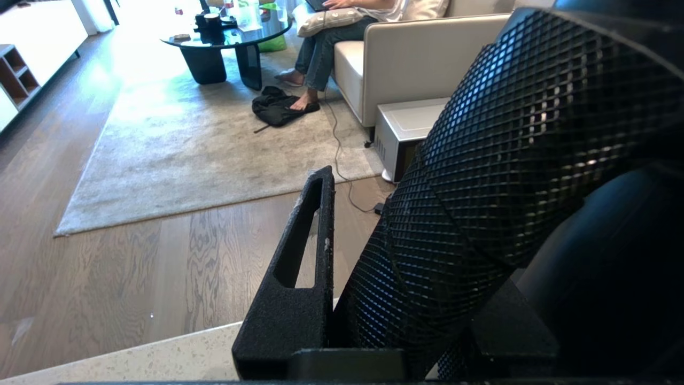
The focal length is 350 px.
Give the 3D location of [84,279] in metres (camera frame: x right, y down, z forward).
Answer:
(-1.086, 0.352, 1.432)

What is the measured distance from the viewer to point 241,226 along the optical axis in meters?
1.603

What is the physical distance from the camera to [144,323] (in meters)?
1.288

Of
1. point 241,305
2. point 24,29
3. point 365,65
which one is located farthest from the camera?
point 24,29

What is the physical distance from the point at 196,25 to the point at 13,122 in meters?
1.490

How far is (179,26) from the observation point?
89.39 inches

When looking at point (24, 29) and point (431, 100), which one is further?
point (24, 29)

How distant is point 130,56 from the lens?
3101mm

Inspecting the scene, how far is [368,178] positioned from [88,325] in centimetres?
132.6

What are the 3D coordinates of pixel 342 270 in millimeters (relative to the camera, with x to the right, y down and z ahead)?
(4, 300, 1389)

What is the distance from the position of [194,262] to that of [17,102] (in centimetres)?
196.0

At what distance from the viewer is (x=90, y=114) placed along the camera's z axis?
2.404m

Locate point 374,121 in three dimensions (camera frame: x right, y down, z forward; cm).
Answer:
(17.1, -38.9, 177.1)

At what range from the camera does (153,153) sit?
2045mm

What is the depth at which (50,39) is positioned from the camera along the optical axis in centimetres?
283.5

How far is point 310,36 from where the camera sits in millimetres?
2005

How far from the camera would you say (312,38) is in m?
2.129

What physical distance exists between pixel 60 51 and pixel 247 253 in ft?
9.429

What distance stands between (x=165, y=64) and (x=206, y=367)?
3.221 meters

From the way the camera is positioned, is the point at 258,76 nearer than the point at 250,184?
No

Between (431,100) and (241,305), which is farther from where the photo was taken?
(431,100)

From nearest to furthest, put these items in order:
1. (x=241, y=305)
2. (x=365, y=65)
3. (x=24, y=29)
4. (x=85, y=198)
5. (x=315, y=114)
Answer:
(x=241, y=305) → (x=365, y=65) → (x=85, y=198) → (x=315, y=114) → (x=24, y=29)

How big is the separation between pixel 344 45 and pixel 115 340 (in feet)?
5.920
